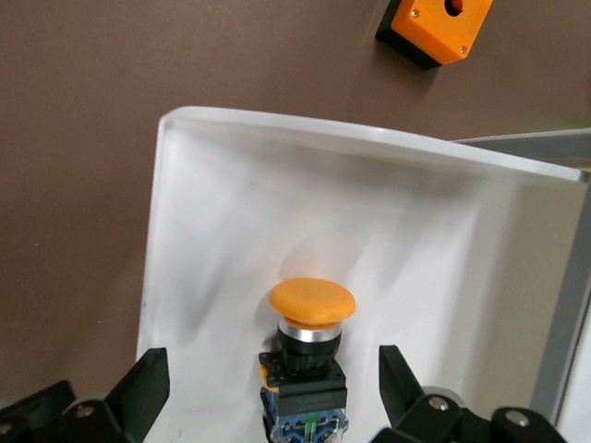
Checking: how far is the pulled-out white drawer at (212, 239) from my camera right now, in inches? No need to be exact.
7 inches
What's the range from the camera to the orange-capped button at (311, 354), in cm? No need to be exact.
19 centimetres
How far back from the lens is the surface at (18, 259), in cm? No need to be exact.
33 centimetres
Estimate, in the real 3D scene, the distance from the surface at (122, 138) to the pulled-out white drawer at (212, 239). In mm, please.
219 millimetres
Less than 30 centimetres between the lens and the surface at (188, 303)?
yep
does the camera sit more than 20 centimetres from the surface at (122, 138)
yep
